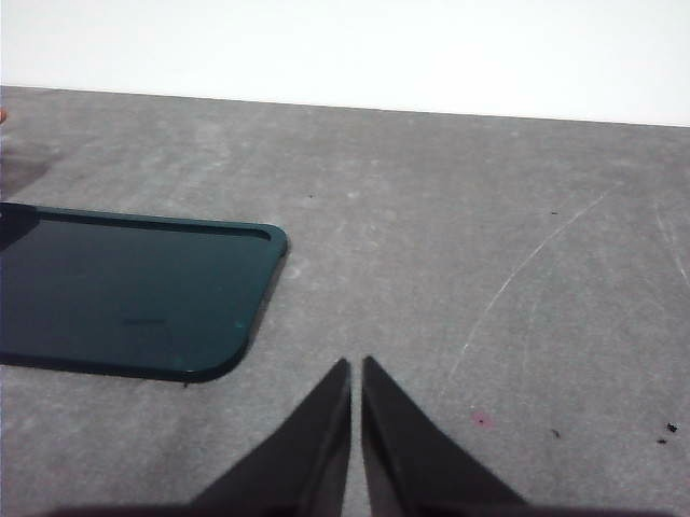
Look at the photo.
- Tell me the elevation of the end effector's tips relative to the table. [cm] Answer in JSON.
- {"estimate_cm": 11.5}
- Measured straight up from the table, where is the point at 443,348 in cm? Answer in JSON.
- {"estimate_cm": 0.0}
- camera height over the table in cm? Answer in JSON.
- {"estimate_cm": 20.8}
